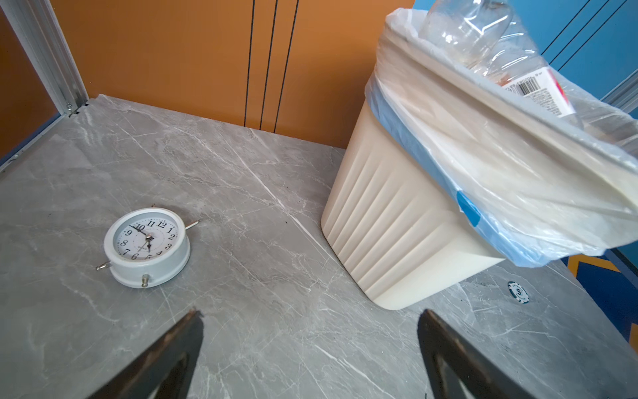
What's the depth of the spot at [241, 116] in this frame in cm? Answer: ~53.3 centimetres.
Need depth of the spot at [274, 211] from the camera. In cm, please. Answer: ~40.5 centimetres.
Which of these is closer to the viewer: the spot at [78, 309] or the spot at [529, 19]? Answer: The spot at [78, 309].
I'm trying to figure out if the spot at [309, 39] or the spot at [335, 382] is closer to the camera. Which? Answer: The spot at [335, 382].
